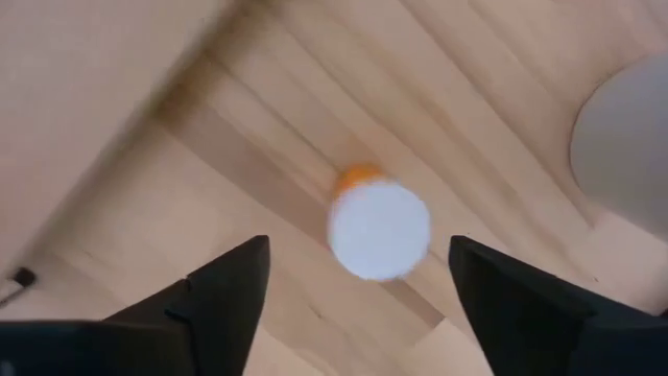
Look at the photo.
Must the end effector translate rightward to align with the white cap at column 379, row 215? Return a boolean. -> True
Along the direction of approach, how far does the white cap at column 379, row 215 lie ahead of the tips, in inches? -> About 1.6 inches.
